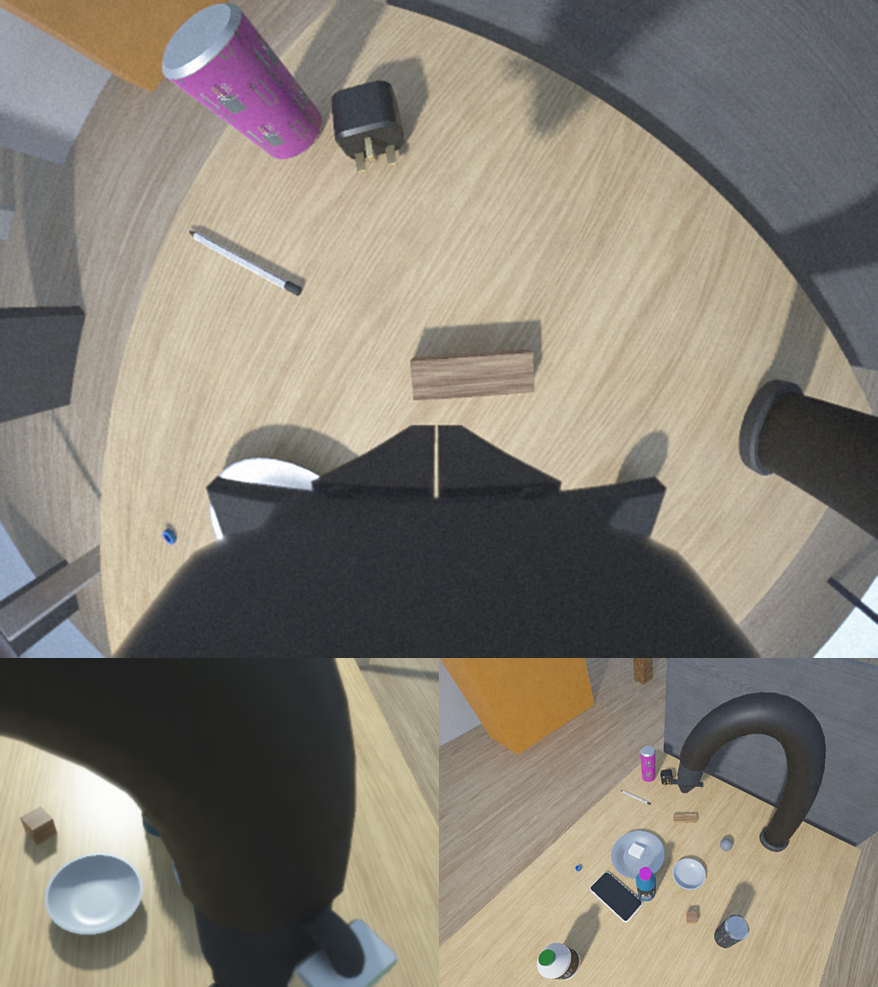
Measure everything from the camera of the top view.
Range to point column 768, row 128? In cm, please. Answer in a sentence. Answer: The estimated depth of point column 768, row 128 from the camera is 17.1 cm.
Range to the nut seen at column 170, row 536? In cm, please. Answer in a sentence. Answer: The estimated depth of the nut seen at column 170, row 536 from the camera is 26.5 cm.
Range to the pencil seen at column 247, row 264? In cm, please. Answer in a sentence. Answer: The estimated depth of the pencil seen at column 247, row 264 from the camera is 24.3 cm.
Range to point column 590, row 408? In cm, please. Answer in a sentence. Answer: The estimated depth of point column 590, row 408 from the camera is 23.9 cm.
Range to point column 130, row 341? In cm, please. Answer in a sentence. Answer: The estimated depth of point column 130, row 341 from the camera is 26.3 cm.
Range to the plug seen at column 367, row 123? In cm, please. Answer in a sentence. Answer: The estimated depth of the plug seen at column 367, row 123 from the camera is 19.5 cm.
